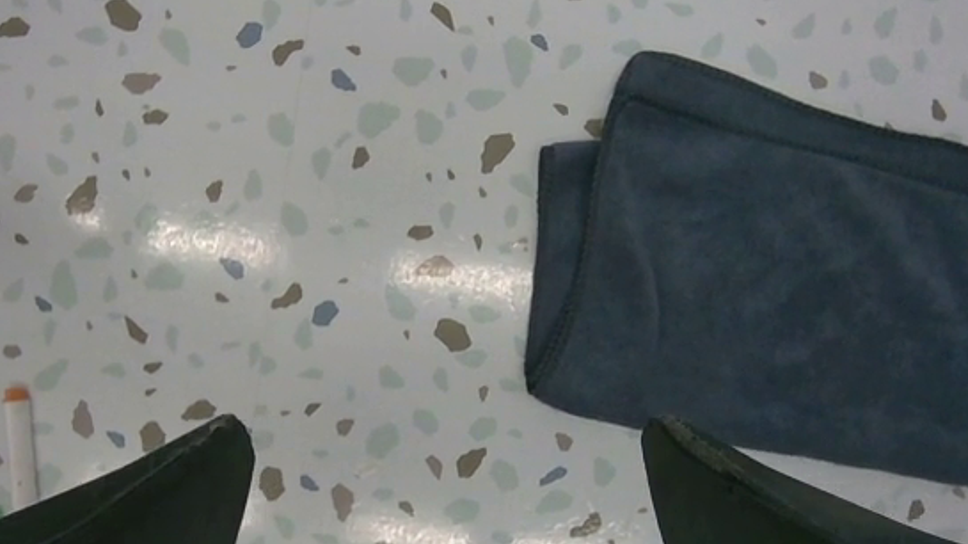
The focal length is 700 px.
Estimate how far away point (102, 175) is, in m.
0.384
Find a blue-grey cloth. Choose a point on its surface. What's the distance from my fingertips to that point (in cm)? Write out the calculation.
Where the fingertips would meet: at (444, 429), depth ~ 14.9 cm
Blue-grey cloth: at (769, 271), depth ~ 37.2 cm
Forward = object depth - fingertip depth = 37.2 - 14.9 = 22.3 cm
Right of the fingertips ~ 17.2 cm
Down from the fingertips ~ -5.7 cm
Distance = sqrt(forward**2 + right**2 + down**2) = sqrt(22.3**2 + 17.2**2 + (-5.7)**2) = 28.7 cm
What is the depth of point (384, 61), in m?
0.381
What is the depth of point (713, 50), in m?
0.378
